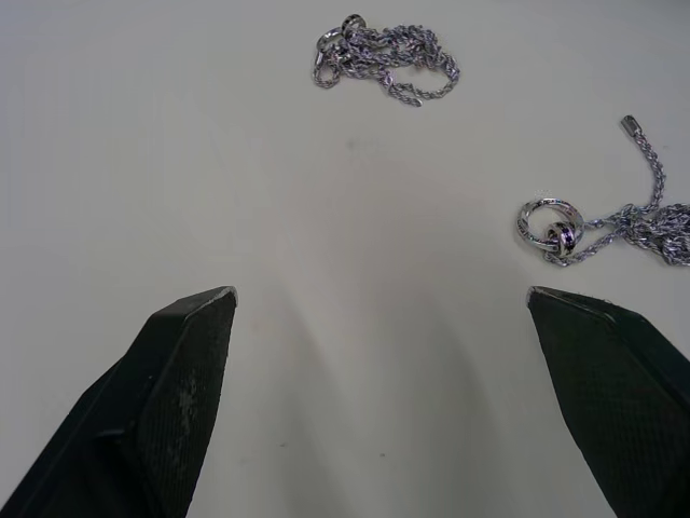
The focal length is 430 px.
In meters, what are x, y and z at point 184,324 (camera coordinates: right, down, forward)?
(-0.027, 0.011, 0.072)

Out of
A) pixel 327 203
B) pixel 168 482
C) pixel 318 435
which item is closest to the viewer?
pixel 168 482

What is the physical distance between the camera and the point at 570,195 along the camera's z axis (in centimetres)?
13.8

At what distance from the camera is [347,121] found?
0.536 feet

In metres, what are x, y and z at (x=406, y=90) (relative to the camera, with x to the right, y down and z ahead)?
(0.024, -0.065, 0.165)

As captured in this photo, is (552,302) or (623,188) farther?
(623,188)

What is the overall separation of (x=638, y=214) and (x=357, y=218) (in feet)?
0.291

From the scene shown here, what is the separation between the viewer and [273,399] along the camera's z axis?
4.94 inches

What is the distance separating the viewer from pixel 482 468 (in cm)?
10.7

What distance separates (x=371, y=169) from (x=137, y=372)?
111mm

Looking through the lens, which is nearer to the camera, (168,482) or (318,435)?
(168,482)

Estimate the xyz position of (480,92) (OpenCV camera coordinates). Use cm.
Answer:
(5.1, -6.2, 16.0)

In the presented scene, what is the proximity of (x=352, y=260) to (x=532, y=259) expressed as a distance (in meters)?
0.056

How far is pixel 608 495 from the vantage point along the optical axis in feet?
0.227

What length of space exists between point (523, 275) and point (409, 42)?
4.16 inches

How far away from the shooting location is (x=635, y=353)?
6.5cm

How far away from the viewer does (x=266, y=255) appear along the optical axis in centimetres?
14.5

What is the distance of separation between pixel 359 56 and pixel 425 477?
0.496 ft

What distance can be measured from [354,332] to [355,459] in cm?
3.5

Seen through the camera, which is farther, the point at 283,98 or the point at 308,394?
the point at 283,98

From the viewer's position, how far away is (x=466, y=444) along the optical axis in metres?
0.111

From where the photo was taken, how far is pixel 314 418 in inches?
4.82

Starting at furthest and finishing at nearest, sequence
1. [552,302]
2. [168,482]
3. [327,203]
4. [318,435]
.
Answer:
[327,203] > [318,435] > [552,302] > [168,482]
